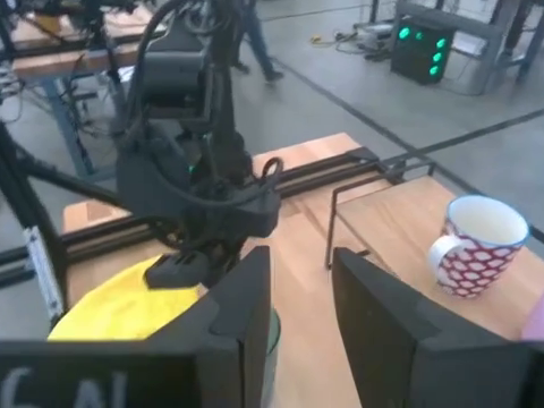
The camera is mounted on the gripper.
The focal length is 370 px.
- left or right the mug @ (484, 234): right
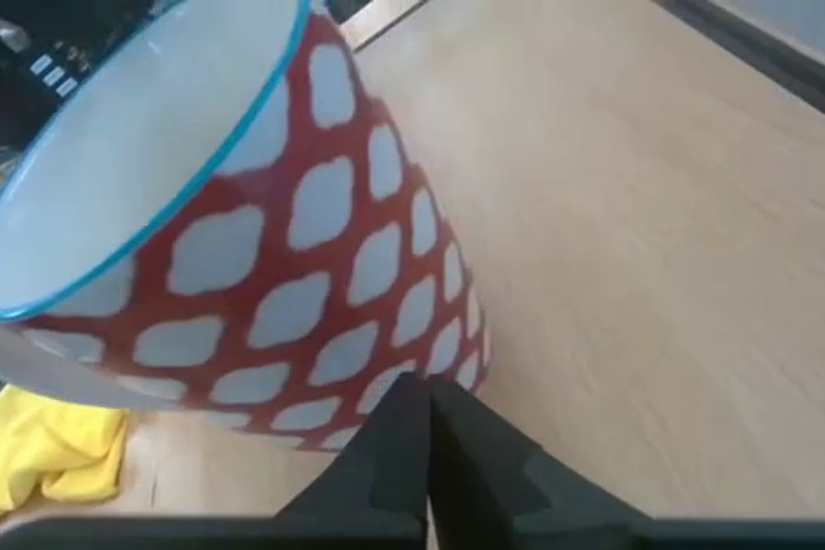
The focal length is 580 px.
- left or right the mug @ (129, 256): left
